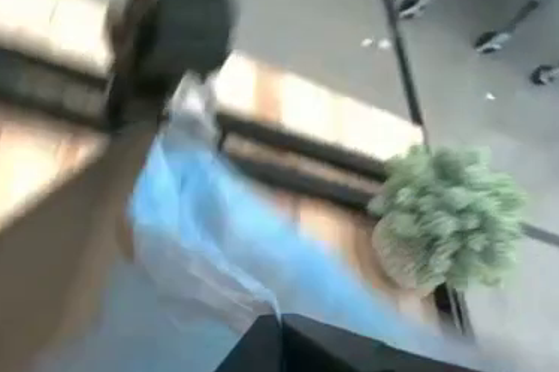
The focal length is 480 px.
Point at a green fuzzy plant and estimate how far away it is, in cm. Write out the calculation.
Pixel: (449, 203)
Edges: (373, 213), (519, 224)
Size in pixels = sqrt((519 - 373)^2 + (224 - 213)^2) = 146 px
Actual size ≈ 13.3 cm
Depth = focal length * actual size / size in pixels = 480 * 13.3 / 146 = 43.7 cm
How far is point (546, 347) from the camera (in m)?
1.798
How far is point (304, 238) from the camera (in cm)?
50.9
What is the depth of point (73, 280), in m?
0.374
